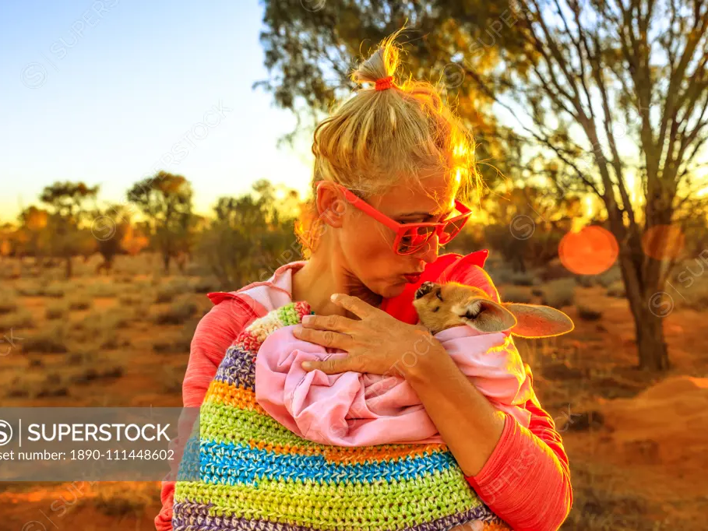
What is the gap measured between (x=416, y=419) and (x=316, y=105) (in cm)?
1115

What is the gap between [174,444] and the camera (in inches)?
85.6

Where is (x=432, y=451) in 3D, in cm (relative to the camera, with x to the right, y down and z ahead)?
(24, 56, 192)

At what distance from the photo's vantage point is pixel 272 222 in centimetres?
1583

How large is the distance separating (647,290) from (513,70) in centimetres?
449

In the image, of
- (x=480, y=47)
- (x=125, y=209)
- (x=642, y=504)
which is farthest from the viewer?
(x=125, y=209)

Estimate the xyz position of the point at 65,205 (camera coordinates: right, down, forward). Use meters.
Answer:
(-10.28, -2.13, 22.97)

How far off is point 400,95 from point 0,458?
9499 millimetres

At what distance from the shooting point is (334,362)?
76.9 inches

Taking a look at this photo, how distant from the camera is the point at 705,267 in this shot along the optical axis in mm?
23810

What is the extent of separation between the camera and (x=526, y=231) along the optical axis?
1907 cm

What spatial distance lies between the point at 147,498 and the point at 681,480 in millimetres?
6404

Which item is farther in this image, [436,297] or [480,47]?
[480,47]

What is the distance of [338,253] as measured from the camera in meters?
2.39

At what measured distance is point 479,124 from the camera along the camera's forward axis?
10.9m

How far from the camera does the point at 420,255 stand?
7.27ft

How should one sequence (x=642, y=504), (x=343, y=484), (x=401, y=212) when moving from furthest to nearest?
(x=642, y=504)
(x=401, y=212)
(x=343, y=484)

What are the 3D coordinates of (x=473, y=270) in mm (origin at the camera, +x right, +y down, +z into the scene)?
(484, 20, 2551)

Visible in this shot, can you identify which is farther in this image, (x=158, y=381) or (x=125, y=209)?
(x=125, y=209)

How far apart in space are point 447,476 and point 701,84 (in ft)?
33.7

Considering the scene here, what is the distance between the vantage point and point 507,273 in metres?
21.6

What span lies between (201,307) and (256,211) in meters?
3.14

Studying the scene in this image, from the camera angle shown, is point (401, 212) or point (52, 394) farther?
point (52, 394)
